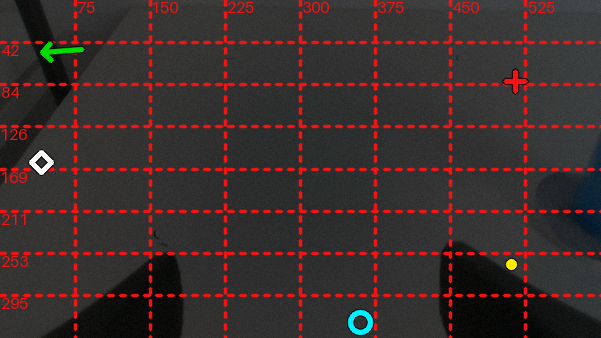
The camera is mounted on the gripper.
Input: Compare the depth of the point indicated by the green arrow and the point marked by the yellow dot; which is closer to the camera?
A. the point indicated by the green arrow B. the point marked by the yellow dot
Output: B.
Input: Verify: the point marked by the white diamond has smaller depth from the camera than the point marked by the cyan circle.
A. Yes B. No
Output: B.
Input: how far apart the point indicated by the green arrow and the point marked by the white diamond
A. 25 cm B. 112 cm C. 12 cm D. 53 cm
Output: C.
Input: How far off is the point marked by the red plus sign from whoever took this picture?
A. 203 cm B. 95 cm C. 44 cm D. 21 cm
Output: C.
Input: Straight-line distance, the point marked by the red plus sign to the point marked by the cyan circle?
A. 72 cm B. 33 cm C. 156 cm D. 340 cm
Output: B.
